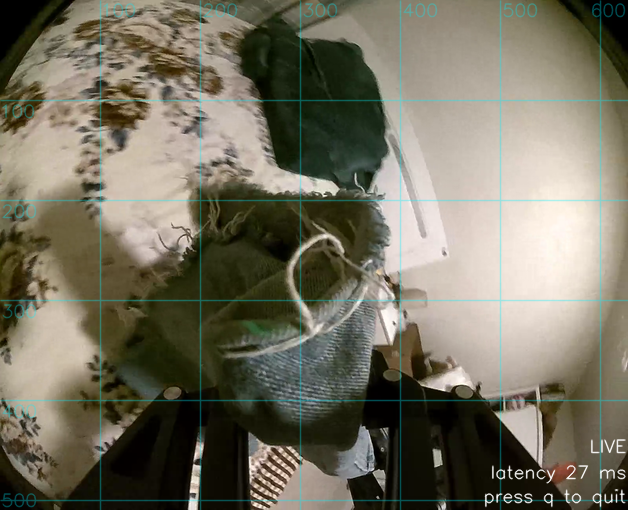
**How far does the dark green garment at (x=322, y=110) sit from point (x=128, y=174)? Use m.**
0.87 m

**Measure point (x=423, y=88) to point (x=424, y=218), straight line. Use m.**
0.95 m

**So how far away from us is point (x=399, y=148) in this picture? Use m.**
1.42 m

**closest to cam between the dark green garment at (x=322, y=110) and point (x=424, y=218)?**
The dark green garment at (x=322, y=110)

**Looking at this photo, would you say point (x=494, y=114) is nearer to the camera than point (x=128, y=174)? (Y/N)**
N

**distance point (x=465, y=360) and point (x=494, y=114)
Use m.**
2.30 m

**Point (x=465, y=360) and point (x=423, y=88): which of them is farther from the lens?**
Point (x=465, y=360)

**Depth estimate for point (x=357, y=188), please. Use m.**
1.47 m

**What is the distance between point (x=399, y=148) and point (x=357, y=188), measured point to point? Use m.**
0.42 m

